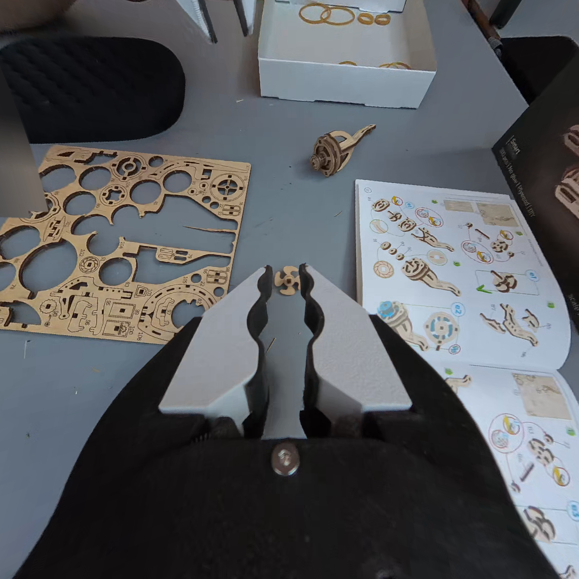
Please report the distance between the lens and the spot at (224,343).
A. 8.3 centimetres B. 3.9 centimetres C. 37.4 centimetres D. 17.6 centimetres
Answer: A
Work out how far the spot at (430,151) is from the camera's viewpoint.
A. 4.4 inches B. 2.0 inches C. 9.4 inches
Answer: C
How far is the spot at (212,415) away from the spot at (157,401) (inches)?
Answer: 0.6 inches
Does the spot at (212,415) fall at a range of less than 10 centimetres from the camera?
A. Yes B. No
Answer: A
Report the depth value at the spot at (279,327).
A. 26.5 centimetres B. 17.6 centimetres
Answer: B
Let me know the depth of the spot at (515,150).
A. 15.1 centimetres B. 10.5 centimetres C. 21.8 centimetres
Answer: C
